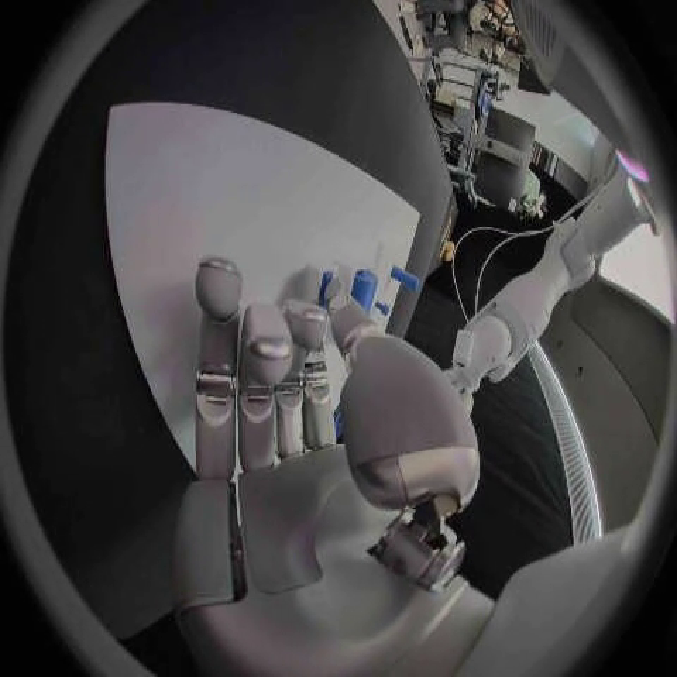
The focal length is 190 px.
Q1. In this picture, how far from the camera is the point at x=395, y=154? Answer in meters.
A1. 0.161

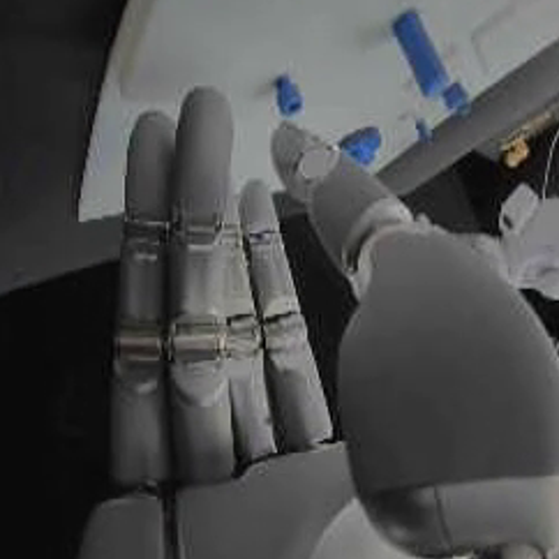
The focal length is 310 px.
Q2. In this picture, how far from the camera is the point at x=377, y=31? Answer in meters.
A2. 0.144

